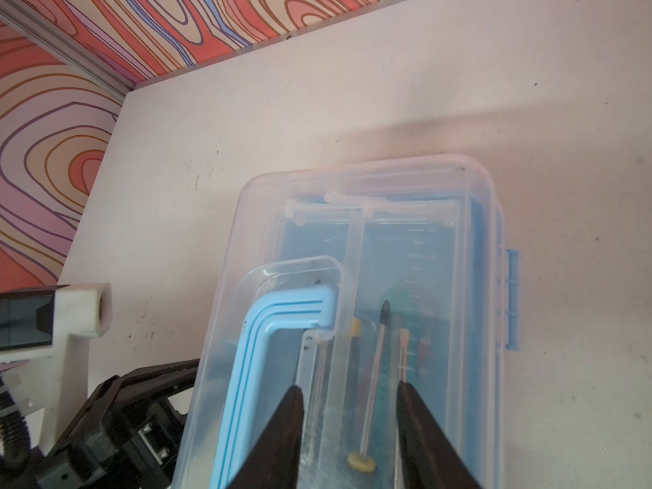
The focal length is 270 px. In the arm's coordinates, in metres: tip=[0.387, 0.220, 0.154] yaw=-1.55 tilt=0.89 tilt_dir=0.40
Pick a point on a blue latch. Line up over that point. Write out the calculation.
Blue latch: pixel (512, 345)
Where the gripper would land: (417, 368)
Offset right in the image ≈ 0.068 m
Offset up in the image ≈ 0.017 m
Image right, in the arm's axes = (cos(yaw), sin(yaw)) = (cos(-1.55), sin(-1.55)) = (0.021, -1.000)
Image up, in the arm's axes = (-sin(yaw), cos(yaw)) = (1.000, 0.021)
Move = offset right × image right + offset up × image up = 0.068 × (0.021, -1.000) + 0.017 × (1.000, 0.021) = (0.018, -0.068) m
Target = tip + move = (0.387, 0.220) + (0.018, -0.068) = (0.405, 0.152) m
Distance to move = √(0.018² + (-0.068)²) = 0.070 m
Lined up to begin with (within 0.02 m)? 0.070 ≥ 0.02, so no
